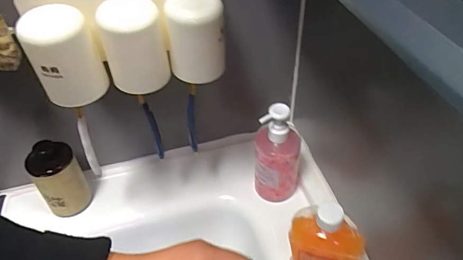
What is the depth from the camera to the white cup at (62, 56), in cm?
38.8
